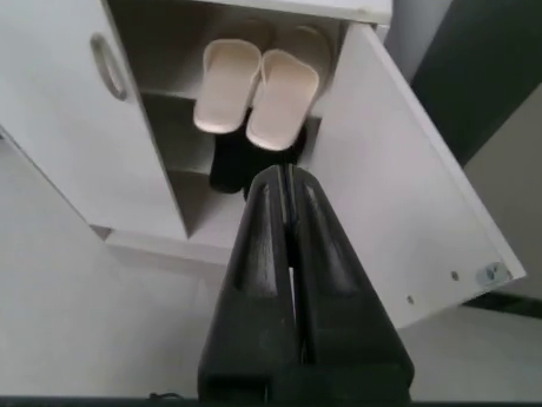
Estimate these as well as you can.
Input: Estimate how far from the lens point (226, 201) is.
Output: 0.958 m
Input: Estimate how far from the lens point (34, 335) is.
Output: 0.941 m
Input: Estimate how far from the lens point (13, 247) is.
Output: 1.038 m
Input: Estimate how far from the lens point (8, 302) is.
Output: 0.971 m
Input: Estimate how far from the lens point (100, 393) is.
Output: 0.889 m
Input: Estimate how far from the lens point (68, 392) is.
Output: 0.884 m
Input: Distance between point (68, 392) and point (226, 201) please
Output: 0.584 m
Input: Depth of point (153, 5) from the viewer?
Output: 0.644 m
